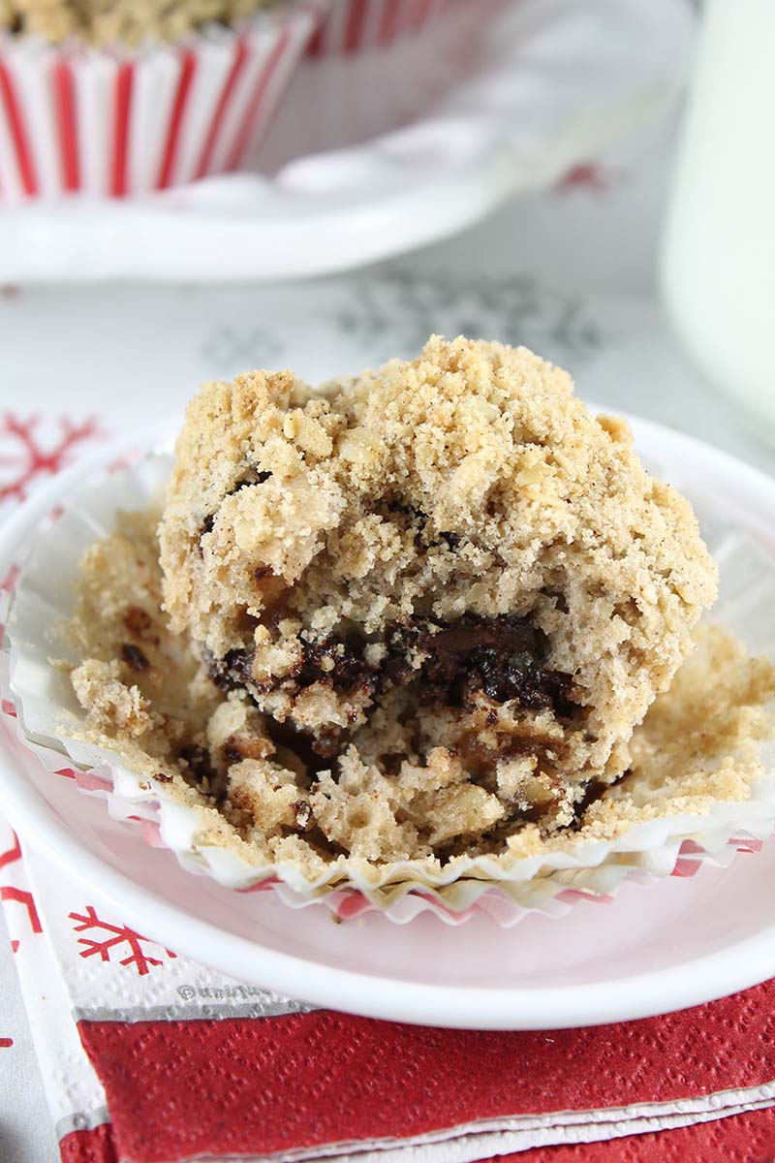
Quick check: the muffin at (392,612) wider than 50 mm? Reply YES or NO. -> YES
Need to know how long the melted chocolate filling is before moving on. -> The longest side of the melted chocolate filling is approximately 42 mm.
